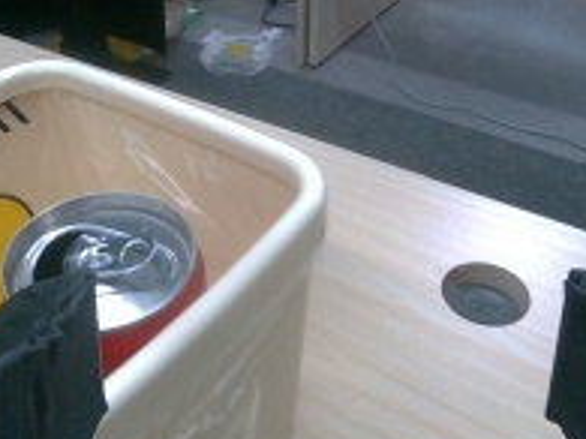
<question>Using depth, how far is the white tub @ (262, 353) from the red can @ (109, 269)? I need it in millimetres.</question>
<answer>62</answer>
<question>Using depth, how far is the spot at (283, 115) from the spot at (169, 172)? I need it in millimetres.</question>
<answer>1412</answer>
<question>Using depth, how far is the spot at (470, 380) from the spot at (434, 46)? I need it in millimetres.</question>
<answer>1737</answer>
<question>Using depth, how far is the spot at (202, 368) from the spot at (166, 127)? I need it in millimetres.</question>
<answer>114</answer>
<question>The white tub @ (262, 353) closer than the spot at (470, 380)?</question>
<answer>Yes</answer>
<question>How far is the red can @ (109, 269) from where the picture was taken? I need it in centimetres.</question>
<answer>17.7</answer>
